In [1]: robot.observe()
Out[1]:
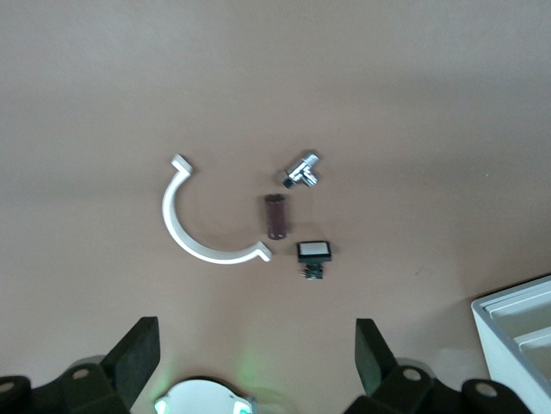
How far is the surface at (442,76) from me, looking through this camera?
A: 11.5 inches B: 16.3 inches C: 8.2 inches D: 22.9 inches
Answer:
B
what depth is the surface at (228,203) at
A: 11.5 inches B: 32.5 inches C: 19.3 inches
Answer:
C
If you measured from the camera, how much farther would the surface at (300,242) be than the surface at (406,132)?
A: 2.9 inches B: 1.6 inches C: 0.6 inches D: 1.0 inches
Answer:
A
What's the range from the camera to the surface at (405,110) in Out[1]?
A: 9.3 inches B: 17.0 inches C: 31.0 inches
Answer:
B
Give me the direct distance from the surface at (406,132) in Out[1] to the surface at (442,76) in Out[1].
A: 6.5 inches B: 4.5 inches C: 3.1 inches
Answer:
C
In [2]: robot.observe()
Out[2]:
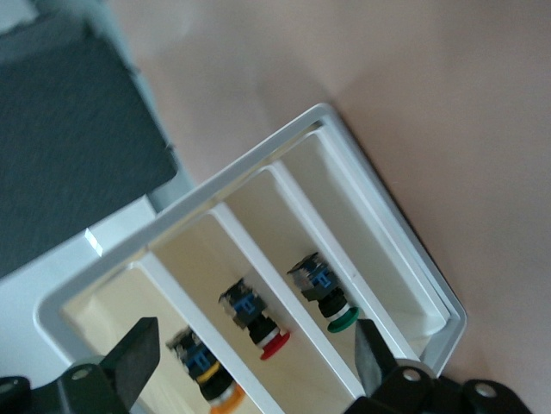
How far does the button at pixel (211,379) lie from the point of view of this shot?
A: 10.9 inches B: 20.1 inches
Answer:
A
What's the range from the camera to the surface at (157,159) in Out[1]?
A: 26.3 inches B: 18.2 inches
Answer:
B
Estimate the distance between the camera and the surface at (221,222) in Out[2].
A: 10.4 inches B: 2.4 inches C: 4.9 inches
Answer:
A
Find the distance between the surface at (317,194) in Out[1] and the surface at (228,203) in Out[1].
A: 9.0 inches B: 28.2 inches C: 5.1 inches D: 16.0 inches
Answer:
C
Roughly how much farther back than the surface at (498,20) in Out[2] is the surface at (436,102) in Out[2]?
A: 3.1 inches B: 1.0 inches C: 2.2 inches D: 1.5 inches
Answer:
C
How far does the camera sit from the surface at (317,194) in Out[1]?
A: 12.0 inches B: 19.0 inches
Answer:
B
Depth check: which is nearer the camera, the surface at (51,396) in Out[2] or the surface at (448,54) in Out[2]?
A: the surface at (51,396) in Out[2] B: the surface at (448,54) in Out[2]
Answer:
A
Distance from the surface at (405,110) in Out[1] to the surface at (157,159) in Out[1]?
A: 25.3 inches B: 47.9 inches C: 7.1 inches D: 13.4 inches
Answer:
D
